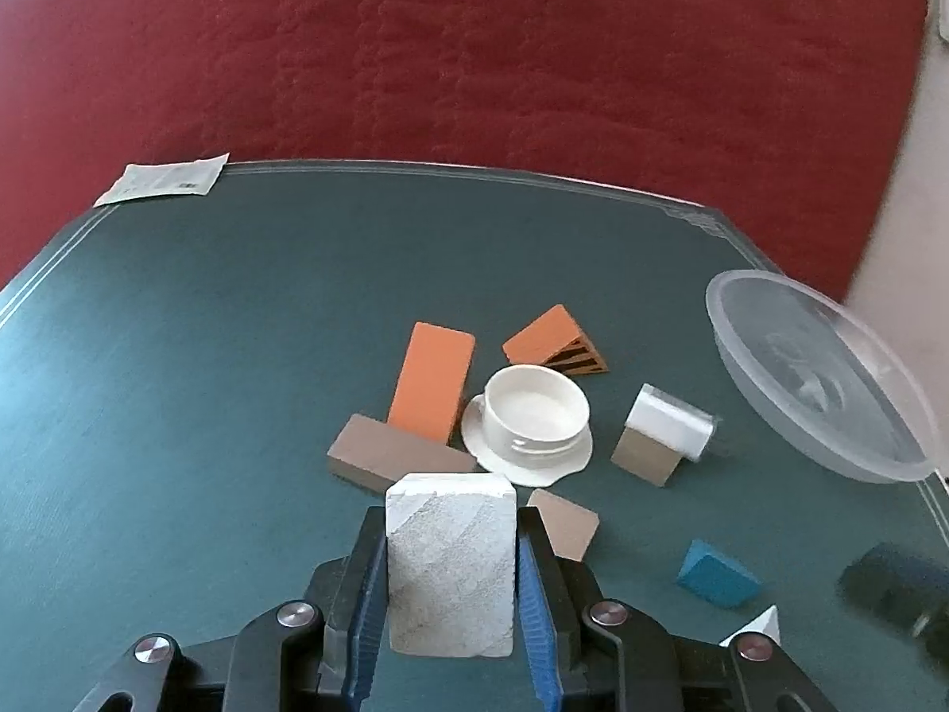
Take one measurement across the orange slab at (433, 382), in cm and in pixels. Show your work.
Physical span ≈ 2.8 cm
Endpoints: (400, 373), (462, 390)
Span in pixels = sqrt((462 - 400)^2 + (390 - 373)^2) = 64 px
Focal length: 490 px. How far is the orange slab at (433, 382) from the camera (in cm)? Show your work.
Distance = focal length * physical span / span in pixels = 490 * 2.8 / 64 = 21.4 cm
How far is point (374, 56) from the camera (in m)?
0.470
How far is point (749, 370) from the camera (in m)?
0.242
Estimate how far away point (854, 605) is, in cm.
16.7
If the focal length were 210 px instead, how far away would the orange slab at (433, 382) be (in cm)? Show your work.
Distance = focal length * physical span / span in pixels = 210 * 2.8 / 64 = 9.2 cm
